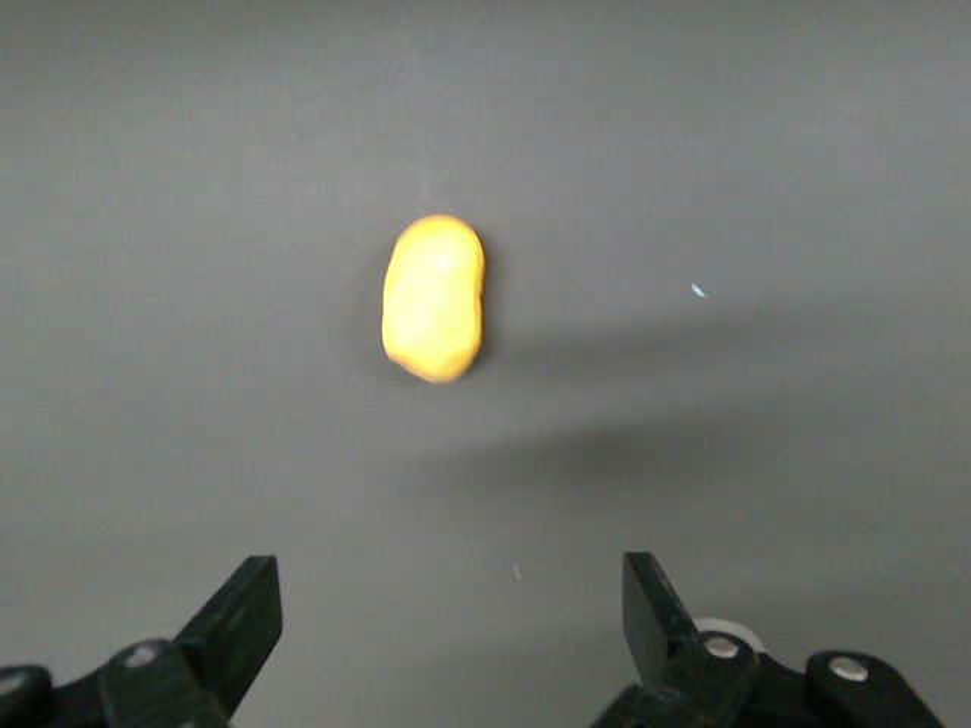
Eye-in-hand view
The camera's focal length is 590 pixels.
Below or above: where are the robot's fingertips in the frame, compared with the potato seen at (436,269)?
The robot's fingertips appear below the potato seen at (436,269) in the frame.
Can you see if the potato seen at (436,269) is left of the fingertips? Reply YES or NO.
YES
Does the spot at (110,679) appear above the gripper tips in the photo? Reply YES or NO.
NO.
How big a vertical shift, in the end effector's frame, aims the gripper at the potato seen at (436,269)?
I'd say 0.103 meters up.
